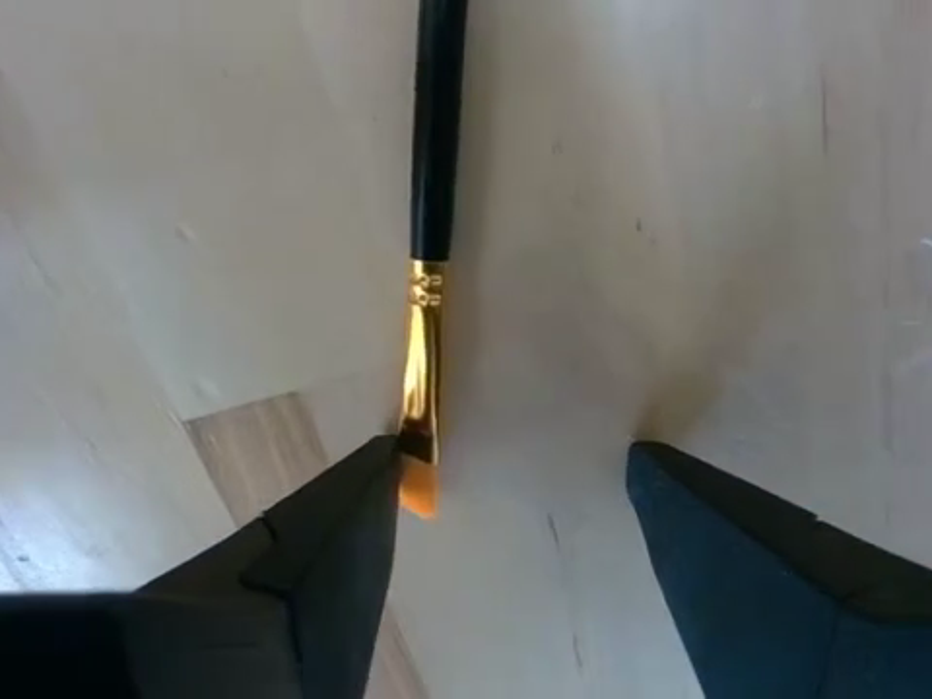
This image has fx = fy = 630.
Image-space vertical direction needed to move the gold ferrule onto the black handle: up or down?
up
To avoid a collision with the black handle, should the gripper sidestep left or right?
right
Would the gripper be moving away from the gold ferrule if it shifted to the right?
yes
